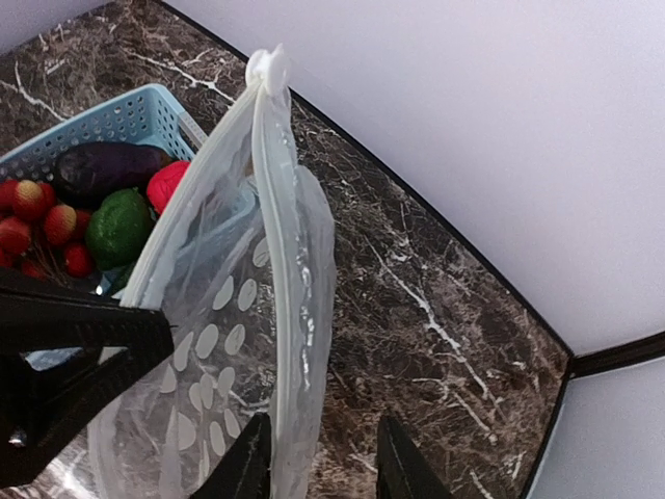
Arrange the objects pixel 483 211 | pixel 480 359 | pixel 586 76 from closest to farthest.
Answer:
pixel 586 76
pixel 480 359
pixel 483 211

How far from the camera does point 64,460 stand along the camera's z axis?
24.2 cm

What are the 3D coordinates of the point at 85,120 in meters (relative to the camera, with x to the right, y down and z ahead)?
(-0.259, -0.142, 0.311)

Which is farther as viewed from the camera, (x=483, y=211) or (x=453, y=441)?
(x=483, y=211)

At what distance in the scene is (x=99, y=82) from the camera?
0.424m

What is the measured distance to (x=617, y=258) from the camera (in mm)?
385

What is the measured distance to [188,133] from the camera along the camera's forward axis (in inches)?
13.79

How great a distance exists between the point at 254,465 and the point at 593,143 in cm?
45.8

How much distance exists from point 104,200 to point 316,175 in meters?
0.273

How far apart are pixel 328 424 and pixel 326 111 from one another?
1.483ft

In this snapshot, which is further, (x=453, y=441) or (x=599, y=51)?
(x=453, y=441)

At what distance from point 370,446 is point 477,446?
159mm

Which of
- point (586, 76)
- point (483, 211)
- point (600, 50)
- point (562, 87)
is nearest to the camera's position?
point (600, 50)

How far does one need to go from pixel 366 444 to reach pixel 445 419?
0.112 meters

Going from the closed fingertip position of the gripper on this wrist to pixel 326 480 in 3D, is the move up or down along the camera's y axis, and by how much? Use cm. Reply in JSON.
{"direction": "down", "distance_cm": 19.0}

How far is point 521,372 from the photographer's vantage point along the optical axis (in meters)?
0.458

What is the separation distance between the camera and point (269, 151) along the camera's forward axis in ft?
0.331

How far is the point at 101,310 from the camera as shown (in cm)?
9.1

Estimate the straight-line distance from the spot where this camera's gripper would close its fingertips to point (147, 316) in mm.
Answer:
64

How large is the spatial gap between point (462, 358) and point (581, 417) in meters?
0.301

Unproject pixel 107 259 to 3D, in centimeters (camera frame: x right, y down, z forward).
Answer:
(-20.5, 0.9, 29.8)

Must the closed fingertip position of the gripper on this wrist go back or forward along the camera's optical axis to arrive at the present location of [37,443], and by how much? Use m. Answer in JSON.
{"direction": "back", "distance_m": 0.019}

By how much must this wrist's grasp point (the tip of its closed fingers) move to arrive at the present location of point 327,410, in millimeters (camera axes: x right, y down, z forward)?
(5, 119, 262)

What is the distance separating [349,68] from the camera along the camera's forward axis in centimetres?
46.8

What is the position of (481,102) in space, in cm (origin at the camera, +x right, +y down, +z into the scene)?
(19.9, -18.5, 39.0)

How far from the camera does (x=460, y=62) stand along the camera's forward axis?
1.219 ft

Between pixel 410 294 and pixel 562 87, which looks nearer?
pixel 562 87
